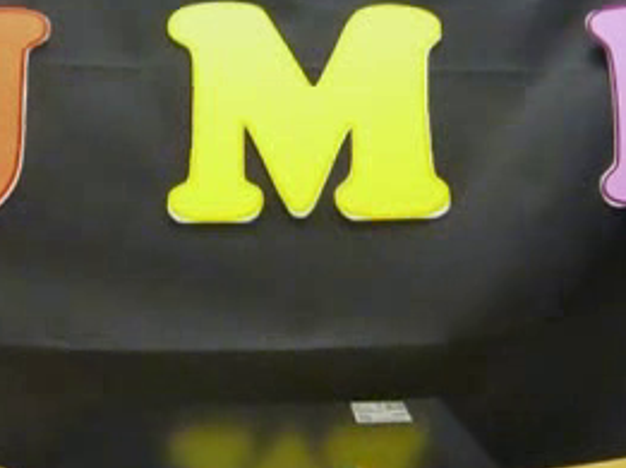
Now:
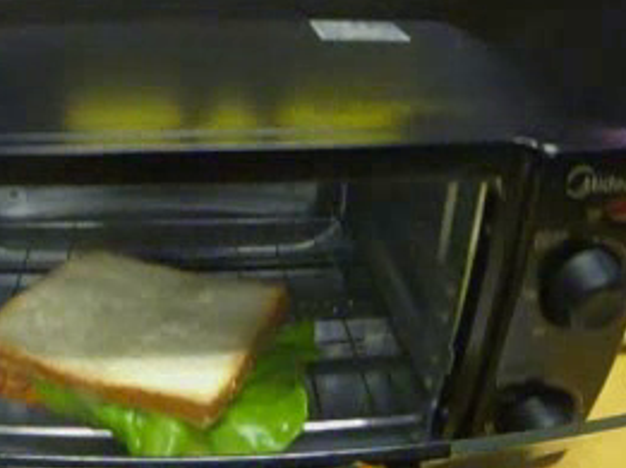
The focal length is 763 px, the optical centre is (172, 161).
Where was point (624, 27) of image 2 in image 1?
[596, 345]
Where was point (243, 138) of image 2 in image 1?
out of view
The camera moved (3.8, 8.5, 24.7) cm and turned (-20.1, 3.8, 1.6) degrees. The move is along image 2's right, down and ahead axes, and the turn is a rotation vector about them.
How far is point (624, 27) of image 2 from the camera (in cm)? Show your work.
In image 1: (596, 345)
Lens distortion: too large to triangulate
Depth by eye ~ 60.5 cm
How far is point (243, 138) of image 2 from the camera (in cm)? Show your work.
In image 1: out of view, so can't triangulate
Depth by eye ~ 21.7 cm
